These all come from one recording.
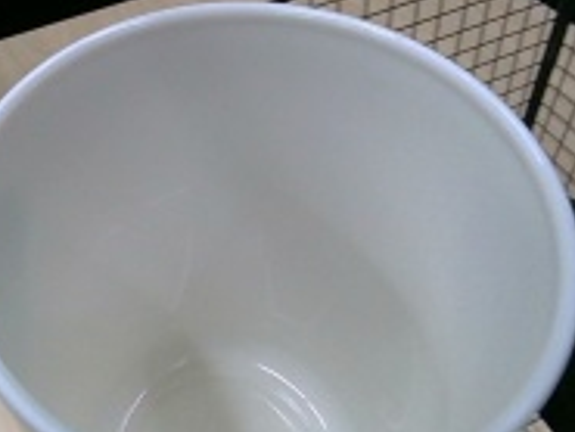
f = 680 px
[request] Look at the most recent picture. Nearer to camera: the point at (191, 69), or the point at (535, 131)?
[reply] The point at (191, 69).
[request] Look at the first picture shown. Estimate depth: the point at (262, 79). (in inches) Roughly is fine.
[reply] 3 in.
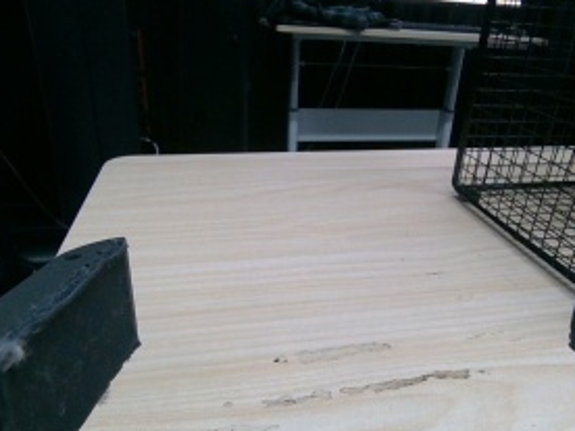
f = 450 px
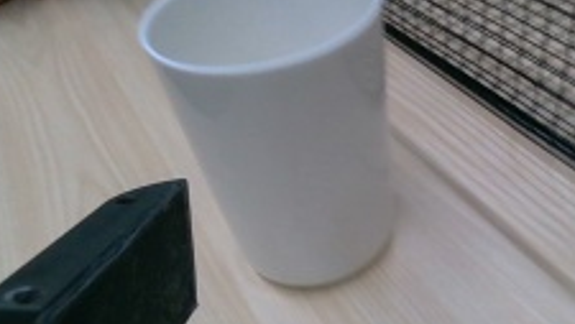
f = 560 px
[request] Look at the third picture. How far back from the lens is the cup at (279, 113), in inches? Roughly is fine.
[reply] 6 in.
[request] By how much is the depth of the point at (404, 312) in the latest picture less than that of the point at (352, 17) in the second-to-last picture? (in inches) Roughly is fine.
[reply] 60 in.
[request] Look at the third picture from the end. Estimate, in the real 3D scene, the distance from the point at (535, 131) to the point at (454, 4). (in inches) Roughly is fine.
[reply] 6 in.
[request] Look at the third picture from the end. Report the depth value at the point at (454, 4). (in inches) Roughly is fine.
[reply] 21 in.
